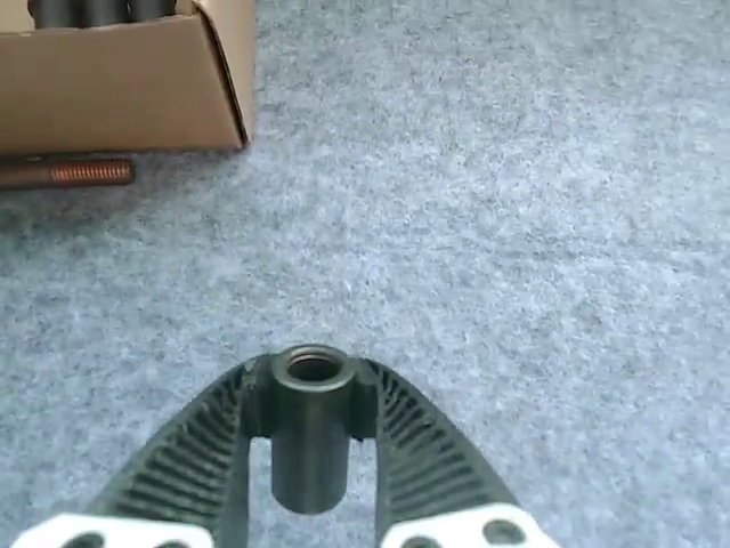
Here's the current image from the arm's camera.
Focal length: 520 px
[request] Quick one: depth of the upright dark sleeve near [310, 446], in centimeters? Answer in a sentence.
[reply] In this image, the depth of the upright dark sleeve near [310, 446] is roughly 10.9 cm.
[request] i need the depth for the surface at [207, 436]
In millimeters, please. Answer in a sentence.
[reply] The camera is separated from the surface at [207, 436] by 93 mm.
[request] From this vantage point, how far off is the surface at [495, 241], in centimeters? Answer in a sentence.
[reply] The camera sees the surface at [495, 241] at a depth of 18.7 cm.
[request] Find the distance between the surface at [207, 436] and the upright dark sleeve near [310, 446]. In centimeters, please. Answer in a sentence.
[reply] The 3D distance between the surface at [207, 436] and the upright dark sleeve near [310, 446] comes to 2.4 cm.
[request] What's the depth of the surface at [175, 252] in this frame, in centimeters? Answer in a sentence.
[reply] From the viewpoint of this photo, the surface at [175, 252] is 18.2 cm away.
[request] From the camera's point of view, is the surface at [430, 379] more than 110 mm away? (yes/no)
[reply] yes
